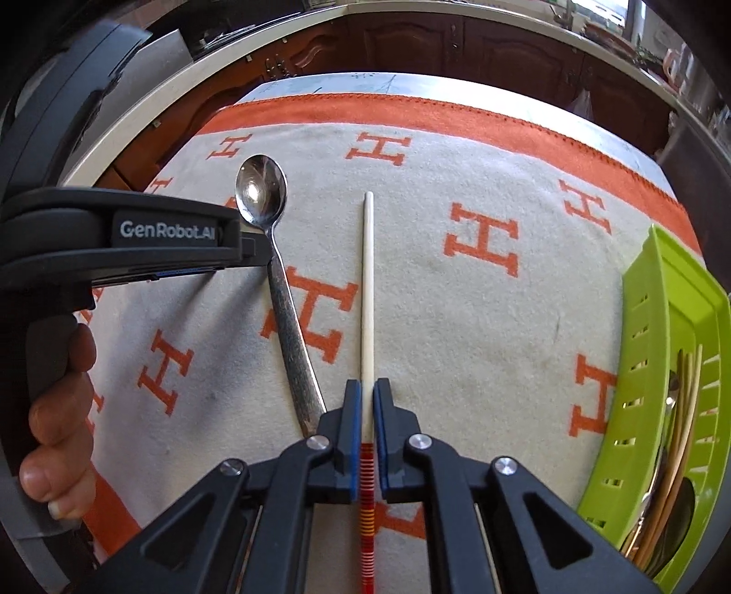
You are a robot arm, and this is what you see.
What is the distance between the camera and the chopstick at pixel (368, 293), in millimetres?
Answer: Maybe 147 mm.
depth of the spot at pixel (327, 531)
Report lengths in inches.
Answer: About 4.1 in from the camera.
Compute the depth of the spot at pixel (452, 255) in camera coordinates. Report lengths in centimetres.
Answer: Roughly 15.2 cm from the viewpoint.
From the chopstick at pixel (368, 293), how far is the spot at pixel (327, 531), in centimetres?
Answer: Estimated: 12.5 cm.
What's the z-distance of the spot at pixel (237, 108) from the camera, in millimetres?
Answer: Roughly 287 mm.
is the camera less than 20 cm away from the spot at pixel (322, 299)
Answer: yes
